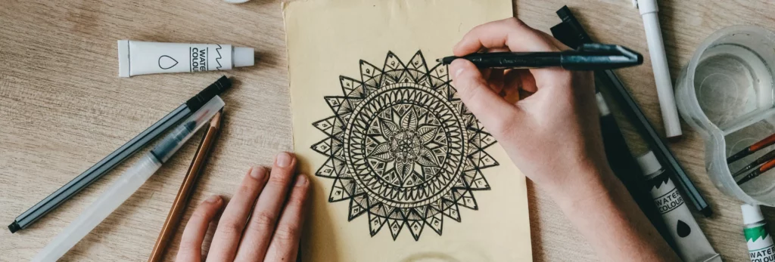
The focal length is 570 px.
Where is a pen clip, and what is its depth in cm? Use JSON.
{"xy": [609, 50], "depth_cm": 30.0}
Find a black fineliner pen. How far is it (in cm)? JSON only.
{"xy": [118, 156], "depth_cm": 36.9}
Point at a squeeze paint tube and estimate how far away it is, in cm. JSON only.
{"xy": [179, 57], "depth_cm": 36.8}
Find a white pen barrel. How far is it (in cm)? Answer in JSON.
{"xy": [661, 75], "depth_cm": 37.3}
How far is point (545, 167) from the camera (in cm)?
34.0
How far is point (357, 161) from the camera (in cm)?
37.4
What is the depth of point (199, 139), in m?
0.375
